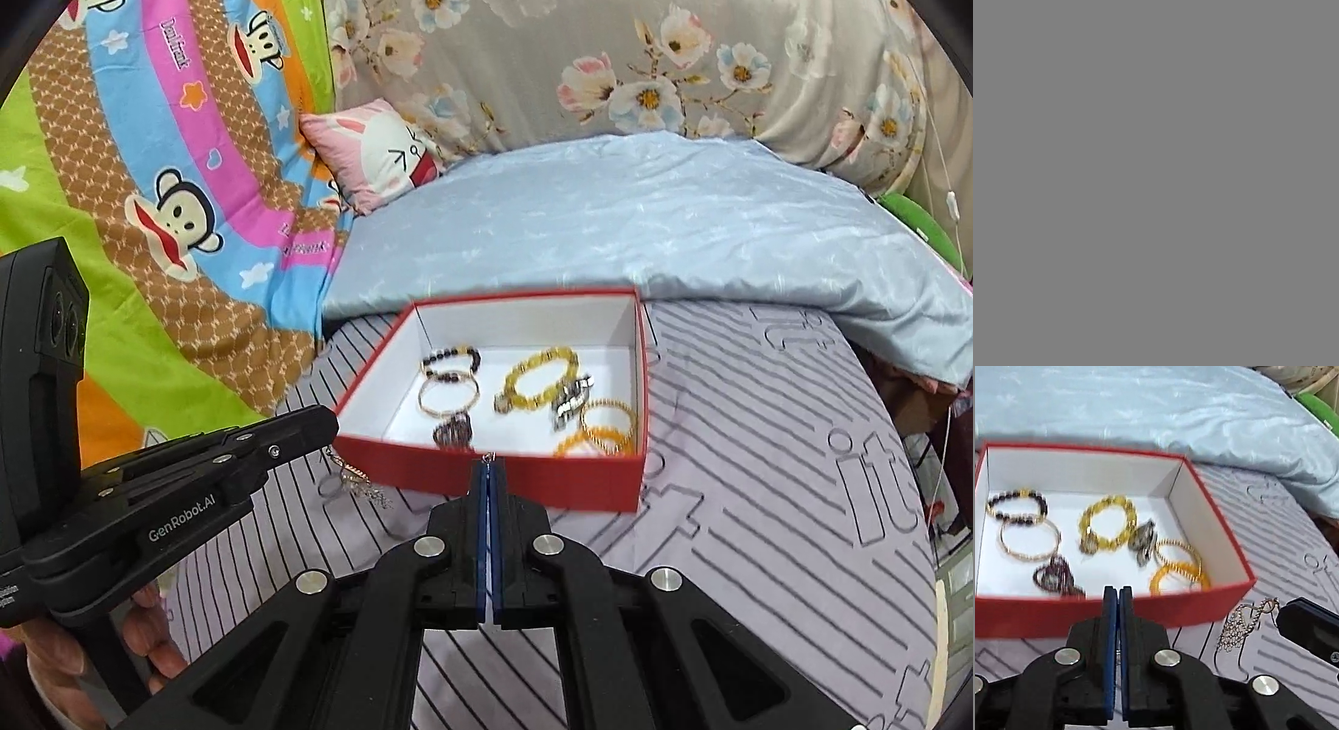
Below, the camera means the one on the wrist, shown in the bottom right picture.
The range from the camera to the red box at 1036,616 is 7.9 inches.
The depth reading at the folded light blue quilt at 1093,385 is 19.9 inches.
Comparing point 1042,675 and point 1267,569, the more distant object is point 1267,569.
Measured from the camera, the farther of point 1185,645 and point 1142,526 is point 1142,526.
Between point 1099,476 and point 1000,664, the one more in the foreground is point 1000,664.
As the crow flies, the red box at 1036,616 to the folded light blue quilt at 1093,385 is 18.0 inches.
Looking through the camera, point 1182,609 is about 9.8 inches away.
